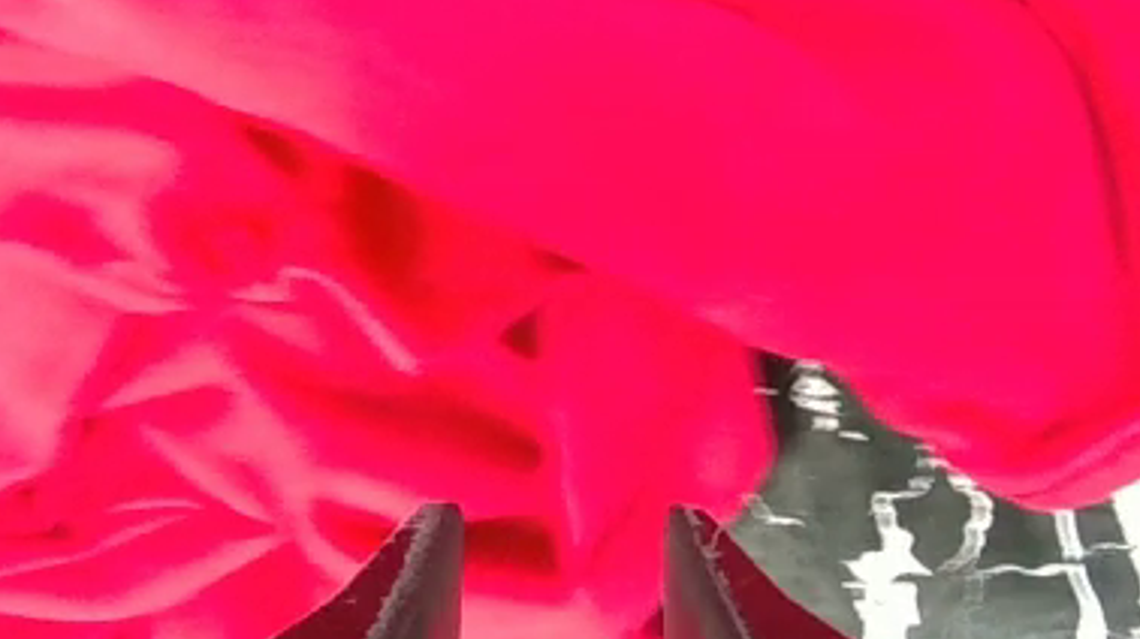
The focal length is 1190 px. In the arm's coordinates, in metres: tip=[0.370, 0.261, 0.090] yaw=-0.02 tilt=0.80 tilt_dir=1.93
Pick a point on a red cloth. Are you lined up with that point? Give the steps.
Red cloth: at (336, 116)
Spot straight below the gripper: (663, 466)
Error right in the picture ≈ -0.029 m
Error up in the picture ≈ 0.053 m
Picture right, in the arm's axes = (cos(yaw), sin(yaw)) = (cos(-0.02), sin(-0.02)) = (1.000, -0.020)
Picture up, in the arm's axes = (-sin(yaw), cos(yaw)) = (0.020, 1.000)
Move = error right × picture right + error up × picture up = -0.029 × (1.000, -0.020) + 0.053 × (0.020, 1.000) = (-0.028, 0.054) m
Goal = tip + move = (0.370, 0.261) + (-0.028, 0.054) = (0.342, 0.315) m
Distance to move = √((-0.028)² + 0.054²) = 0.061 m
Lined up (within 0.02 m)? 0.061 ≥ 0.02, so no
